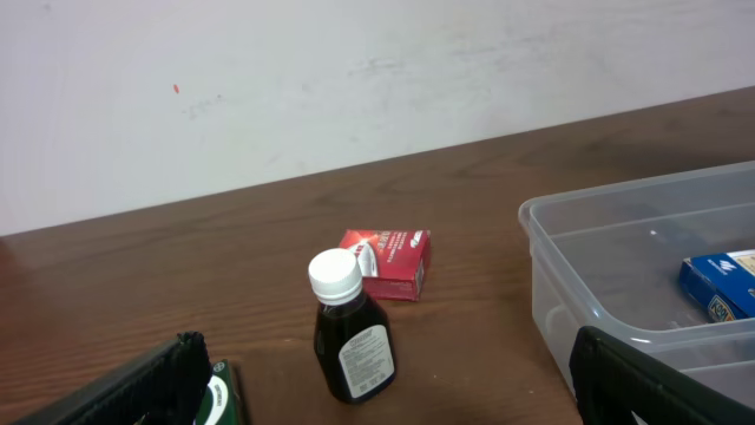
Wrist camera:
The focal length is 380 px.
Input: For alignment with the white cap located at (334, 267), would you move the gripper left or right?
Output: left
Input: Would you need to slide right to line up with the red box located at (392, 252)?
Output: yes
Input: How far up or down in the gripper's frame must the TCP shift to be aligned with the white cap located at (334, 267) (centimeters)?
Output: down by 5.3 cm
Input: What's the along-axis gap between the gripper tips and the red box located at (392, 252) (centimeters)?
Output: ~22.8 cm
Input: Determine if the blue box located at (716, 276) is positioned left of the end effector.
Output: no
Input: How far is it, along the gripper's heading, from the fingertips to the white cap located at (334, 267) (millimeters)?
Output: ~114 mm
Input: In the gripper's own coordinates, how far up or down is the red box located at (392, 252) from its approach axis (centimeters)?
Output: down by 11.3 cm
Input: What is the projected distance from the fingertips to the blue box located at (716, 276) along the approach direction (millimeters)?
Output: ~149 mm
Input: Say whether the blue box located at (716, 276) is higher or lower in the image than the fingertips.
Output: higher
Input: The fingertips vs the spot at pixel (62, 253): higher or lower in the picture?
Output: lower
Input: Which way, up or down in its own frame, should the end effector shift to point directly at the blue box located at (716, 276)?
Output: down
